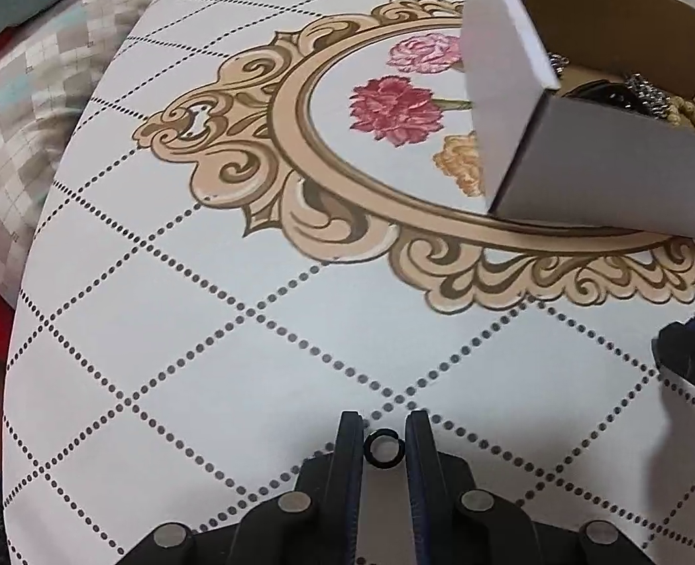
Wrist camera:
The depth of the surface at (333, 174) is 6.6 in.
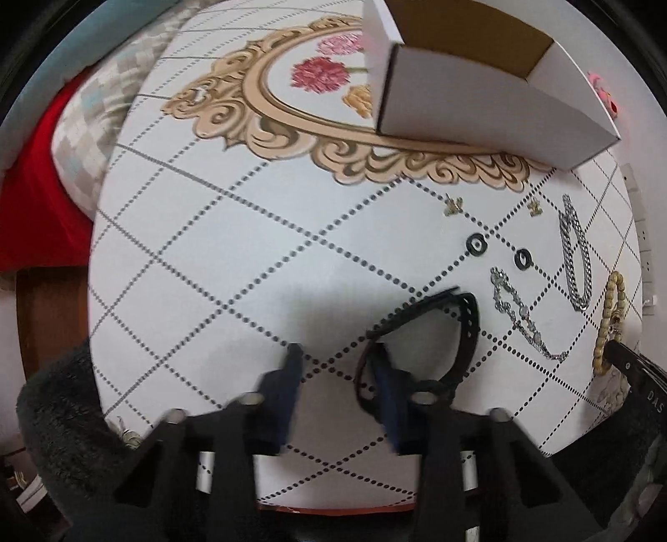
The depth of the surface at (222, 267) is 5.2 in.
